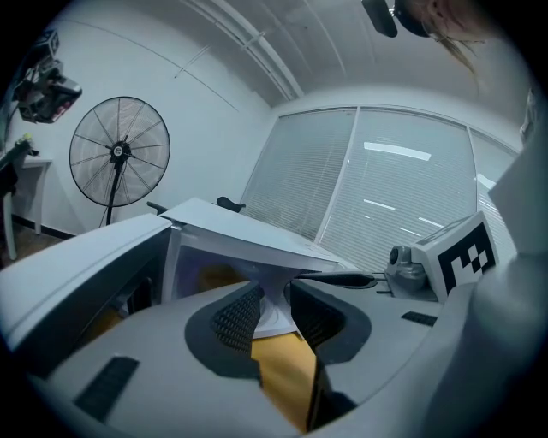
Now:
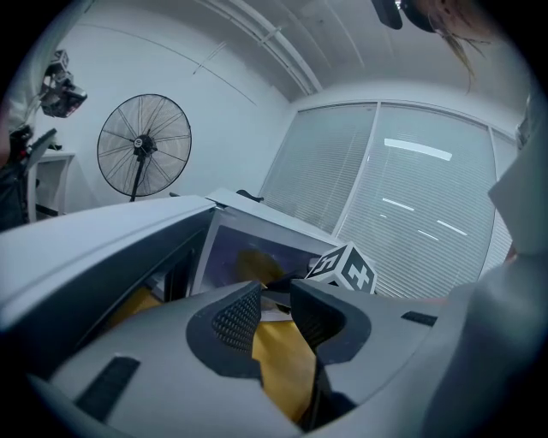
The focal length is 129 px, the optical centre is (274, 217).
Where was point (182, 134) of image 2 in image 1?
[161, 141]
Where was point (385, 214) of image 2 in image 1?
[367, 214]
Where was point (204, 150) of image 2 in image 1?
[183, 157]
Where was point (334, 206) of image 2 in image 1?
[316, 210]
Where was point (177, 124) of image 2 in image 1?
[156, 130]
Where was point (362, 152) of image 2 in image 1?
[342, 156]
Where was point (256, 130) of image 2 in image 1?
[237, 136]
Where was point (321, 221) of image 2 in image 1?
[304, 225]
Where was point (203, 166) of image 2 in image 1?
[183, 173]
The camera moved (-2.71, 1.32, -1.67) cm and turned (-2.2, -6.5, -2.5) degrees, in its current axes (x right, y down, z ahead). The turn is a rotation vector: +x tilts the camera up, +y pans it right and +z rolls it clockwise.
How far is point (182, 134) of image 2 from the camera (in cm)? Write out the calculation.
In image 1: (161, 141)
Lens distortion: too large to triangulate
Depth ≈ 79.1 cm
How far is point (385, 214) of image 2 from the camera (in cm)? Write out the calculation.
In image 1: (367, 214)
Lens distortion: too large to triangulate
Depth ≈ 72.1 cm
